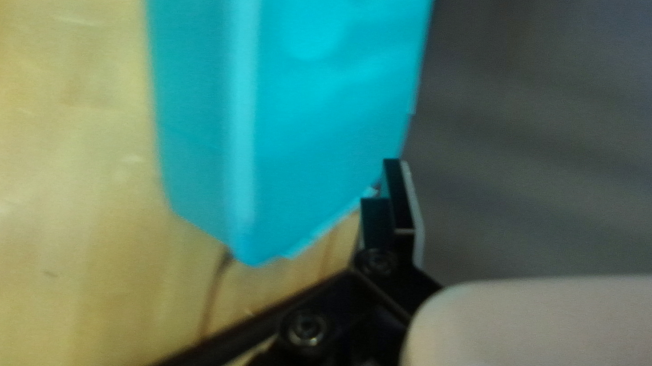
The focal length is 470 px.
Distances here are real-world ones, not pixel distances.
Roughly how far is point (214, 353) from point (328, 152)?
193 millimetres

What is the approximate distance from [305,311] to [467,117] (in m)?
0.610

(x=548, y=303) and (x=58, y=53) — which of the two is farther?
(x=58, y=53)

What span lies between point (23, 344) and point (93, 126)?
117 mm

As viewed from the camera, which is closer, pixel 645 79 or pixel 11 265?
pixel 11 265

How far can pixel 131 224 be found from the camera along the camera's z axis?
0.274 metres

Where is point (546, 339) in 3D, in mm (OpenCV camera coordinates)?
(33, 23, 69)

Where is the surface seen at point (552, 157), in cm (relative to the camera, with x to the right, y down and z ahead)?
(30.3, -3.4, 61.0)

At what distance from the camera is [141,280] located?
0.297 metres

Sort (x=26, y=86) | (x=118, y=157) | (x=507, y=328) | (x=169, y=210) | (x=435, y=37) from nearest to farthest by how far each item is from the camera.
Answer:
(x=507, y=328) → (x=26, y=86) → (x=118, y=157) → (x=169, y=210) → (x=435, y=37)

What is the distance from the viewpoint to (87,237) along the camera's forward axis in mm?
254

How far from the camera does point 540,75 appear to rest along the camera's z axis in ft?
2.012

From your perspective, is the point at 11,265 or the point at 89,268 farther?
the point at 89,268

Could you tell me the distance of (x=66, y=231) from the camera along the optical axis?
0.242 meters

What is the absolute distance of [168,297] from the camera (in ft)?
1.064

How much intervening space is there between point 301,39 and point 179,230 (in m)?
0.158

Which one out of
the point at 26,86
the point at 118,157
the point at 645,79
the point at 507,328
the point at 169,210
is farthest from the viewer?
the point at 645,79

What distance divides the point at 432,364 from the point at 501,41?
0.651 metres

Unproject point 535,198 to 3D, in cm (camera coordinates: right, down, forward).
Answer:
(28.4, 2.1, 62.1)

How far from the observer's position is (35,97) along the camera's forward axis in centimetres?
20.5

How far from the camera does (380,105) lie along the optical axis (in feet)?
1.072

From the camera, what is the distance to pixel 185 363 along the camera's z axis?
0.345 meters

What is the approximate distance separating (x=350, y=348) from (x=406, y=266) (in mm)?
21
